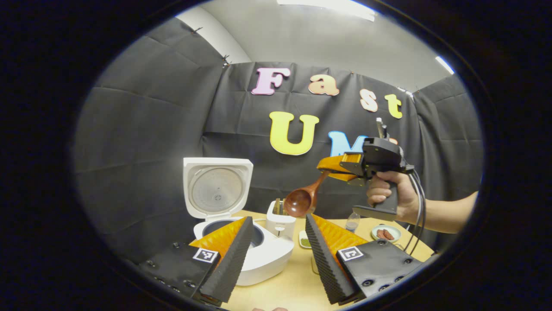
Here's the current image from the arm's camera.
Less than 40 inches between the lens and the spot at (208, 180)? True or false?
Answer: true
Which object has the greater depth, the spot at (276, 191) or the spot at (204, 198)?
Answer: spot at (276, 191)
Is it the case that the spot at (230, 132) lies farther from the camera than the spot at (237, 58)? True or false?
Answer: false
How far is the spot at (230, 132) from the spot at (303, 119) in inches? Number only.
Answer: 21.9
Looking at this photo, what's the depth of the spot at (176, 231) in inches? Number only.
Answer: 26.3
Estimate the real-world distance between the spot at (237, 58) and the spot at (276, 191). (in inches) Number only.
Answer: 98.5
